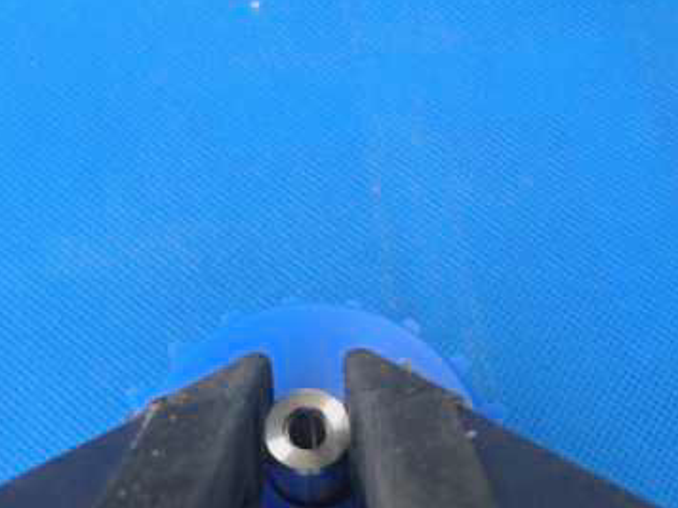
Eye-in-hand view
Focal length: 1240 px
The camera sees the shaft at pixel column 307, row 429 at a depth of 6 in.
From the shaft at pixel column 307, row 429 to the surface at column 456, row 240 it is 3 in.
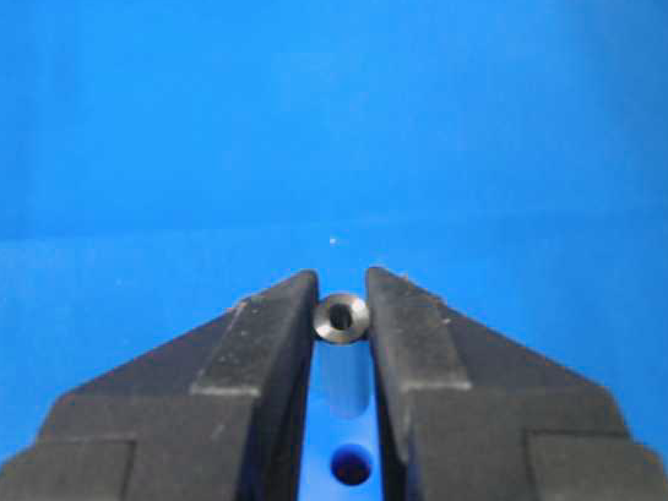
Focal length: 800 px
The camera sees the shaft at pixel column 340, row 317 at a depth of 6 in.
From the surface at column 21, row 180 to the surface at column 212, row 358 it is 12 in.
